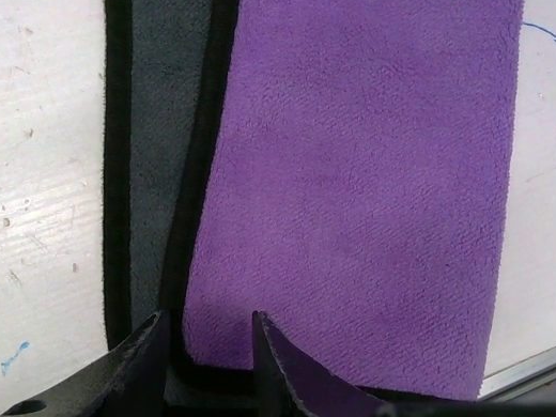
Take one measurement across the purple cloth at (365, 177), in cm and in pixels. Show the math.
Actual size ≈ 12.6 cm
Edge pixels: (214, 157), (505, 196)
Apparent size = sqrt((505 - 214)^2 + (196 - 157)^2) = 294 px
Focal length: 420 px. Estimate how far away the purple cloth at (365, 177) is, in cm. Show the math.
Depth = focal length * actual size / apparent size = 420 * 12.6 / 294 = 18.0 cm
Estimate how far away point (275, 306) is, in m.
0.169
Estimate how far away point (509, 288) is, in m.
0.180
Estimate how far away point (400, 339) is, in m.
0.171
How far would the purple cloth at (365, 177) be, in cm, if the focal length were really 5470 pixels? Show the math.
Depth = focal length * actual size / apparent size = 5470 * 12.6 / 294 = 234.4 cm
